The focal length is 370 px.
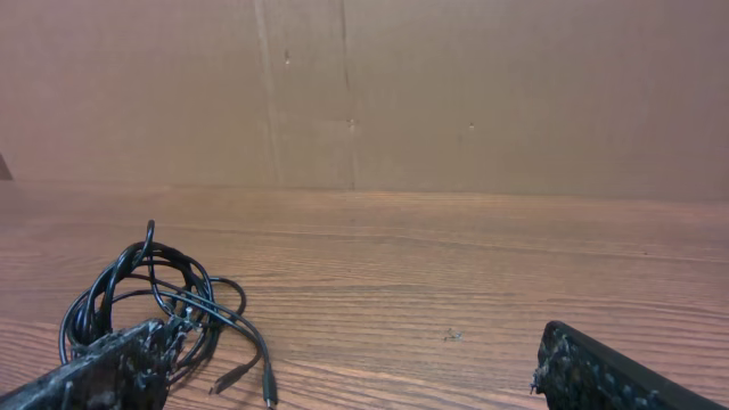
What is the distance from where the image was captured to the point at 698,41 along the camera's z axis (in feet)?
1.512

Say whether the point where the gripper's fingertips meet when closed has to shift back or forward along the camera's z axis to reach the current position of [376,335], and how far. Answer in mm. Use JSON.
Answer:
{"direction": "forward", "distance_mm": 247}

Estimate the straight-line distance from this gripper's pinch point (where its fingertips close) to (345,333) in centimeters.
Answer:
26.8

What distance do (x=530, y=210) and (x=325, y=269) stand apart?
317 mm

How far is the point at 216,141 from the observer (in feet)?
2.224

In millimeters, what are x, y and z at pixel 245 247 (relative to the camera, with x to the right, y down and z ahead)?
(-158, 60, 503)

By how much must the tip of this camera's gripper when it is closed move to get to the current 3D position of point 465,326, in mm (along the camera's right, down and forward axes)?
(98, 80, 251)

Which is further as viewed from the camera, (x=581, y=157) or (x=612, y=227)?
(x=581, y=157)

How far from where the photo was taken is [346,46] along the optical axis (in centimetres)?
55.8

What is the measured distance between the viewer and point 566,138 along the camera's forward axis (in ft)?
1.775

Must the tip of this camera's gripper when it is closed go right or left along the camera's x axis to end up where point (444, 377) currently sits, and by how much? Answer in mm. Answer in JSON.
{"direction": "right", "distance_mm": 68}

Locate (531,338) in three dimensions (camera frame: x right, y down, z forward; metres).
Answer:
(0.151, 0.120, 0.326)

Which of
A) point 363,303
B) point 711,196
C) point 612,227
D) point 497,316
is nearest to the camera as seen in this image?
point 497,316

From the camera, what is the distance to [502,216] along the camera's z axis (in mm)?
532

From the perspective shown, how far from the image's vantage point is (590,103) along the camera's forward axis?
0.515 m

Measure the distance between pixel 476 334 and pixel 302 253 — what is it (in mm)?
239

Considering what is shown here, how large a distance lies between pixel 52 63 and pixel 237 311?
25.97 inches

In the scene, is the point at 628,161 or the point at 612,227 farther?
the point at 628,161

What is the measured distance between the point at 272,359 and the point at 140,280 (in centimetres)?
23.0

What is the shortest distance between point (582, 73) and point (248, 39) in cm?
49.8

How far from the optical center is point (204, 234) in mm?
545

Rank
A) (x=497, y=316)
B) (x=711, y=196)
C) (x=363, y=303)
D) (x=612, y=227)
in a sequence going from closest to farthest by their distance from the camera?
(x=497, y=316) < (x=363, y=303) < (x=612, y=227) < (x=711, y=196)

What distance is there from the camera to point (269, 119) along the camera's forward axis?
2.087 feet

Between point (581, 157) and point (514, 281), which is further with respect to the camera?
point (581, 157)

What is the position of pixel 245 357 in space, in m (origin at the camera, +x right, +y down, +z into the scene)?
(-0.104, 0.138, 0.330)

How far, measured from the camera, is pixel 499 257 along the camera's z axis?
1.448ft

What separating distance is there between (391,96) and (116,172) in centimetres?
59.4
